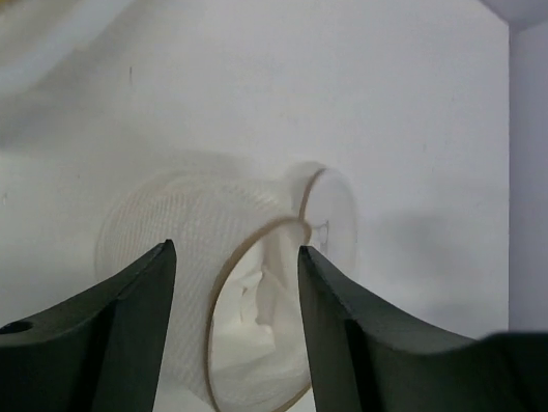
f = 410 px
How far does the camera sit from pixel <125, 21>?
(A) 94.3 cm
(B) 55.3 cm
(C) 32.4 cm
Answer:
C
Depth-wise, pixel <449, 102> or pixel <194, 138>: which comes first?
(A) pixel <194, 138>
(B) pixel <449, 102>
Answer:
A
Tell me the distance between the camera and pixel <102, 120>.
(A) 31.1 cm
(B) 57.0 cm
Answer:
A
